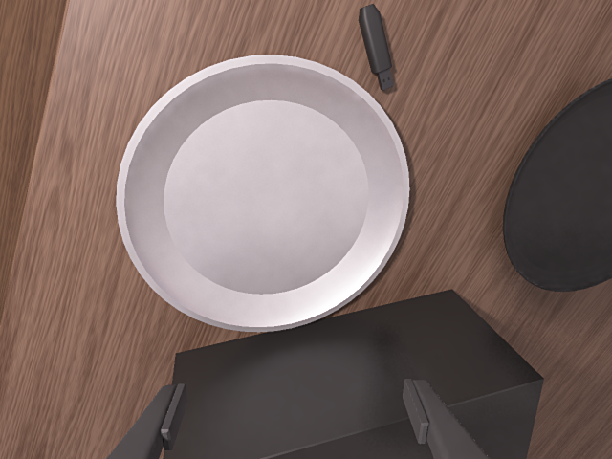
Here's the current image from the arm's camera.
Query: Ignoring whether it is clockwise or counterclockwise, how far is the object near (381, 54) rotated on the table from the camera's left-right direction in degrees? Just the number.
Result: 70
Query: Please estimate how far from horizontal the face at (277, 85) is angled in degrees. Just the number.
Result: 28
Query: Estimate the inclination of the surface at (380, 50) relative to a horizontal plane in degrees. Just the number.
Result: 1
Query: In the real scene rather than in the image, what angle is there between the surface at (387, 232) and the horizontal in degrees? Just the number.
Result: 34
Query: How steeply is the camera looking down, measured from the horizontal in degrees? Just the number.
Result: 63
